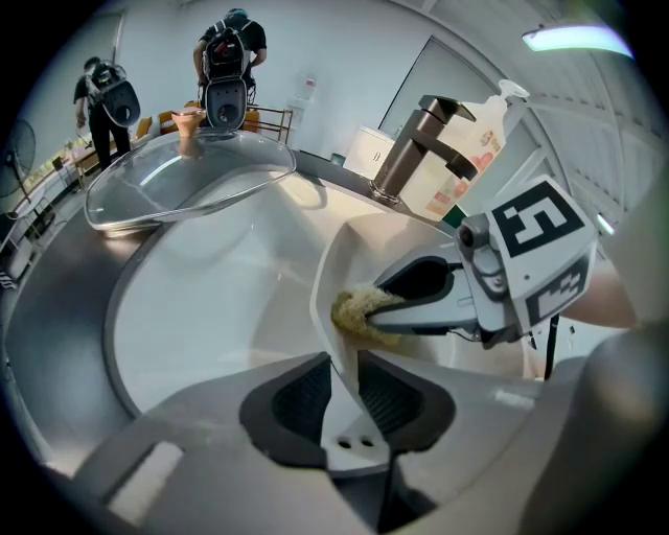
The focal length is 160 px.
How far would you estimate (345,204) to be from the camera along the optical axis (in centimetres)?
22.3

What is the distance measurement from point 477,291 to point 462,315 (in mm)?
21

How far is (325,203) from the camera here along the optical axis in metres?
0.21

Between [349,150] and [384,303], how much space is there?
2.15 metres

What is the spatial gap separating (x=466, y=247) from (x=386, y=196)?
180 mm

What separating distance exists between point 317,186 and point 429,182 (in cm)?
19.2

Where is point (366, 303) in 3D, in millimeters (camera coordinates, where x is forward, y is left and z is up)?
(148, -27, -31)

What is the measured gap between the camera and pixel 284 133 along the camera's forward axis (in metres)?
1.50

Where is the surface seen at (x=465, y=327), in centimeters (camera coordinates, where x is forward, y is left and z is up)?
(9.8, -9.8, -4.3)

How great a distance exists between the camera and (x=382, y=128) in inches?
68.31

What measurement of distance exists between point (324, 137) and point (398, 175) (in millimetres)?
2452

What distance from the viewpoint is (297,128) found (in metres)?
1.62

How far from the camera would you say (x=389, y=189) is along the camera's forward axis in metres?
0.24

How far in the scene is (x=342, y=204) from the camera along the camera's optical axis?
22.1 cm

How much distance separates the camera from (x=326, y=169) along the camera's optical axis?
0.808 ft

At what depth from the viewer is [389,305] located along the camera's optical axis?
5.55 inches

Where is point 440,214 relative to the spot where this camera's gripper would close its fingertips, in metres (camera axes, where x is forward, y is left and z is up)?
(0.164, -0.197, 0.167)

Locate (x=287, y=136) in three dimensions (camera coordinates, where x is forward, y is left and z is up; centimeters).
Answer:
(156.5, 62.4, 169.0)

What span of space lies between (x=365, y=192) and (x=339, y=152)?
2.44 metres
